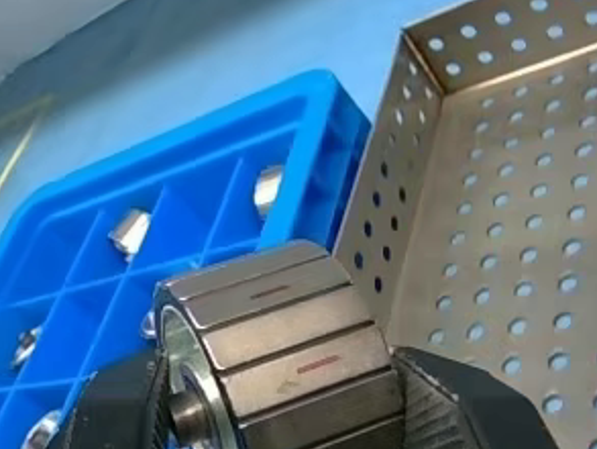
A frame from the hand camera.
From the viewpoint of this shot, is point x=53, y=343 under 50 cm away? Yes
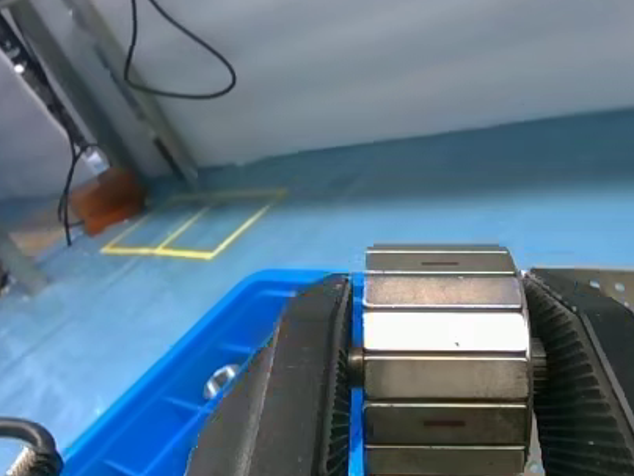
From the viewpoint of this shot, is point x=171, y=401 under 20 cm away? No
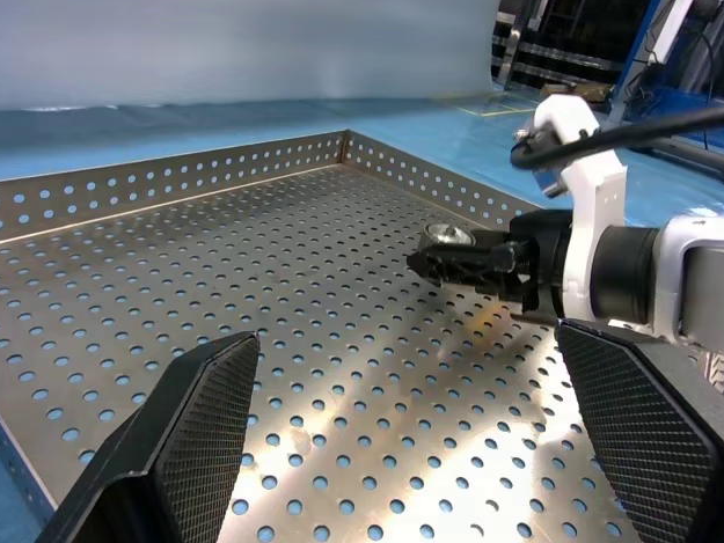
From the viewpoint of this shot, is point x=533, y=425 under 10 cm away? No
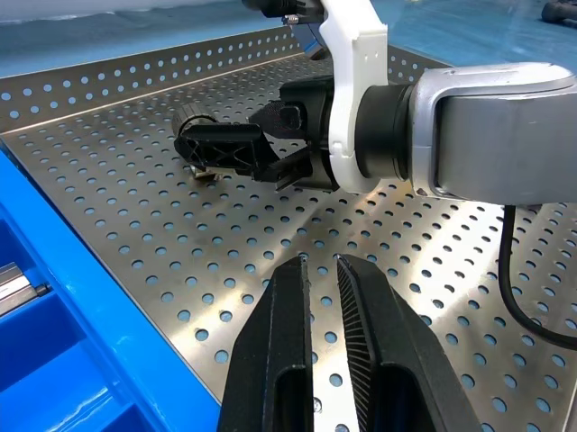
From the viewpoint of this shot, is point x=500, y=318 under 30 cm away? Yes
